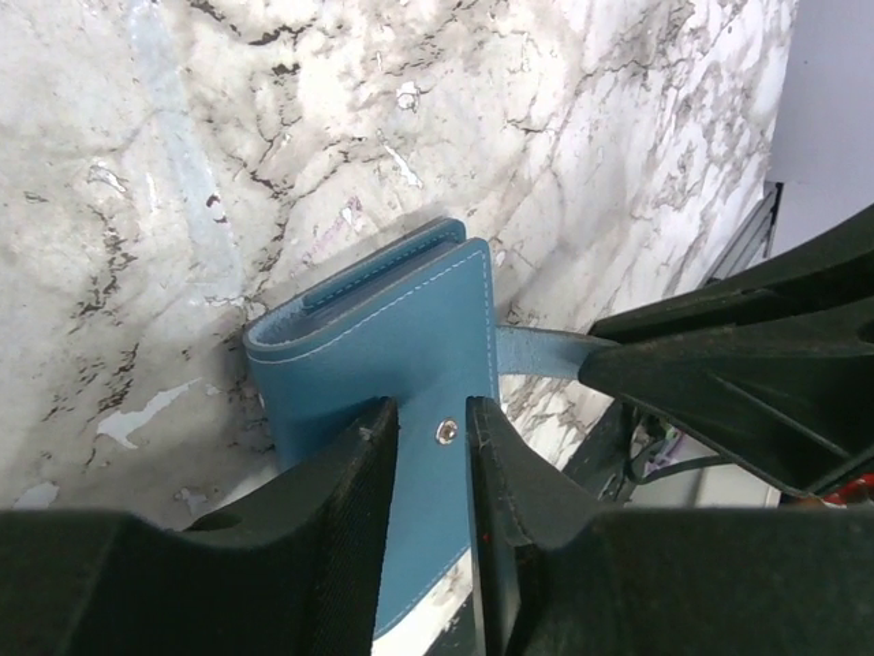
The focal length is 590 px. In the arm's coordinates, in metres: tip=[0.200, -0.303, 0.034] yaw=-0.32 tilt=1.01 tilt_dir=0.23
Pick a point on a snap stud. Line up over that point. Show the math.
Snap stud: at (448, 432)
Where the gripper would land: (354, 380)
Offset right in the image ≈ 0.016 m
Offset up in the image ≈ -0.018 m
Image right, in the arm's axes = (cos(yaw), sin(yaw)) = (cos(-0.32), sin(-0.32)) = (0.949, -0.315)
Image up, in the arm's axes = (-sin(yaw), cos(yaw)) = (0.315, 0.949)
Move = offset right × image right + offset up × image up = 0.016 × (0.949, -0.315) + (-0.018) × (0.315, 0.949) = (0.010, -0.022) m
Target = tip + move = (0.200, -0.303) + (0.010, -0.022) = (0.210, -0.325) m
Length of the move = √(0.010² + (-0.022)²) = 0.024 m
Lined up to begin with (within 0.02 m)? 0.024 ≥ 0.02, so no
